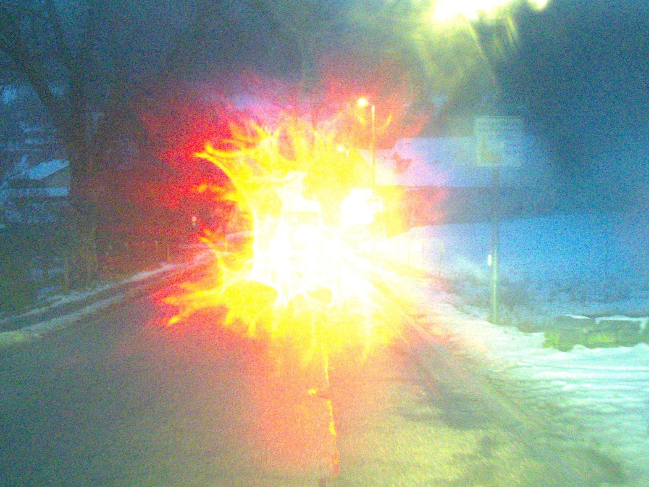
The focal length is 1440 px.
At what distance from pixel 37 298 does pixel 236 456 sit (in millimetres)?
26701

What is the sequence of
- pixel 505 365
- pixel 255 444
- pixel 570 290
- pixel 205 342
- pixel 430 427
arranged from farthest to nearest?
1. pixel 570 290
2. pixel 205 342
3. pixel 505 365
4. pixel 430 427
5. pixel 255 444

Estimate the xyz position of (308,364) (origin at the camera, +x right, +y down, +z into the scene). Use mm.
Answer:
(-164, 1285, 15400)

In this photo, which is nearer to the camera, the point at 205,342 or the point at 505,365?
the point at 505,365

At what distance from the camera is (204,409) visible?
11707 millimetres

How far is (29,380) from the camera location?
46.7ft

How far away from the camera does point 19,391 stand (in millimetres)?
13673

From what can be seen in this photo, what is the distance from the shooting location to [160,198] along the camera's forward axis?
59.0 metres

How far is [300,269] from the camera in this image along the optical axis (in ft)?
111

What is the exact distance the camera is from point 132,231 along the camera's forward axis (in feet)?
187

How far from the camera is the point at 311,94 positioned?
7199 cm

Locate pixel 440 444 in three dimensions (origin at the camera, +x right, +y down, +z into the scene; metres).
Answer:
(0.79, 1.37, 9.85)

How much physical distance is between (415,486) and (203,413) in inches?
129

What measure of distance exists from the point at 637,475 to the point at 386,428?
2646 millimetres

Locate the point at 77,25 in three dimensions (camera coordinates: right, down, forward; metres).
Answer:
(-8.06, -7.09, 47.05)

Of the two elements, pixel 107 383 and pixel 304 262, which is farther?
pixel 304 262

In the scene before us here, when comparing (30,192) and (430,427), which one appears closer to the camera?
(430,427)

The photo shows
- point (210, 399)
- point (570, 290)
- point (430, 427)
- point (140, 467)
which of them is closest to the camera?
point (140, 467)

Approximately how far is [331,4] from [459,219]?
27.9 meters

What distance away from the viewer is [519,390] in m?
13.2

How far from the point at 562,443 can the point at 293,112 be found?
63011 millimetres

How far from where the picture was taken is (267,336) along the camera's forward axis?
1890cm

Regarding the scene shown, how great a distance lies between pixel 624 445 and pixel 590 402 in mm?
2441
